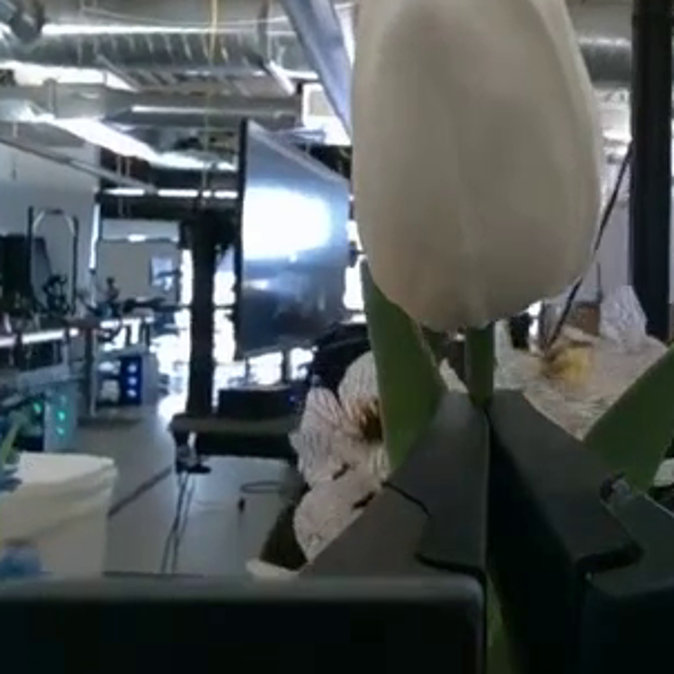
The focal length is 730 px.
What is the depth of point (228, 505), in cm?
375.8
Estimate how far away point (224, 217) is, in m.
1.42
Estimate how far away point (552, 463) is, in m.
0.08
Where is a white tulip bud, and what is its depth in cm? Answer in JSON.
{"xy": [469, 117], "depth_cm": 9.7}
